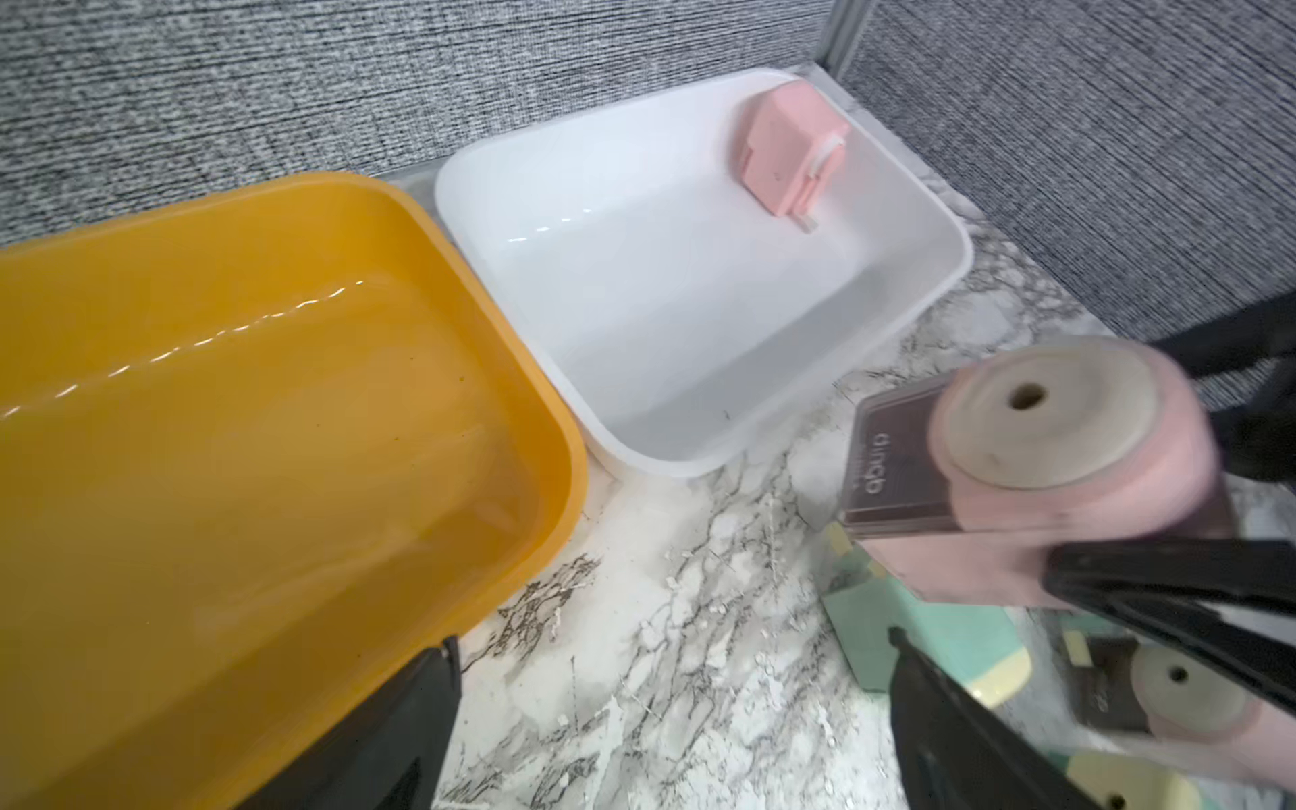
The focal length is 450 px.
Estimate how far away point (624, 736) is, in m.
0.23
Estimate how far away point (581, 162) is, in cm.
36.0
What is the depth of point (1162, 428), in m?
0.09
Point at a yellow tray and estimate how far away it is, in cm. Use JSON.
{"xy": [294, 453], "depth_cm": 24.4}
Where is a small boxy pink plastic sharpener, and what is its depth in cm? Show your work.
Position in the image: (794, 147)
Edges: (751, 124), (831, 173)
Apparent size = sqrt((831 - 751)^2 + (173 - 124)^2) = 94 px
Real size ≈ 7.6 cm
Distance = focal length * real size / apparent size = 450 * 7.6 / 94 = 36.4 cm
